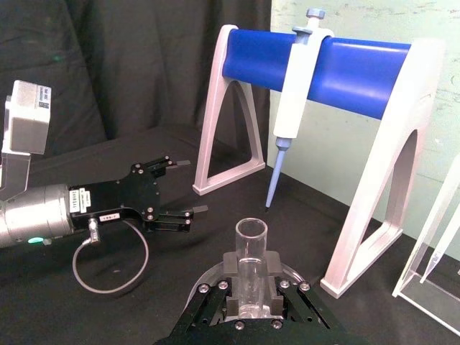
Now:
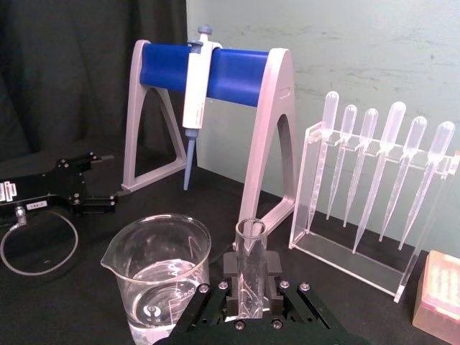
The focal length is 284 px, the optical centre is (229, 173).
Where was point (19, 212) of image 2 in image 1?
[92, 225]
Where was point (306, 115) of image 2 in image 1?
hidden
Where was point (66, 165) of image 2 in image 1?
[140, 171]
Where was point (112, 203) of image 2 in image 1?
[187, 221]
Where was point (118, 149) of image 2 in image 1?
[189, 141]
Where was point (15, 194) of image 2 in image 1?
[89, 204]
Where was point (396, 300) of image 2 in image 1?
out of view
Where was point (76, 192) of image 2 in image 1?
[150, 207]
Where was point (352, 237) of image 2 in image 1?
out of view
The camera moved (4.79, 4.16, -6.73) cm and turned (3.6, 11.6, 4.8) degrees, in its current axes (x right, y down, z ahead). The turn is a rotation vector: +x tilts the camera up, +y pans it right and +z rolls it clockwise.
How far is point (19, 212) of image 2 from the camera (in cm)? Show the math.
Match in image 1: (92, 225)
Lens distortion: small
Corrected for the turn = (92, 225) rotated by (-3.6, -11.6, -4.8) degrees = (16, 268)
Disparity in y = 268 - 212 = 56 px
Pixels from centre = 268 - 173 = 95 px
Depth = (focal length × move down - pixels from centre × move ahead) / disparity = (284 × 4.16 - 95 × (-6.73)) / 56 = (1181.44 - (-639.35)) / 56 = 1820.79 / 56 = 32.5 cm
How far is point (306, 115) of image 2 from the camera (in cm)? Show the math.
Match in image 1: hidden, so can't triangulate
Estimated depth ≈ 77.3 cm
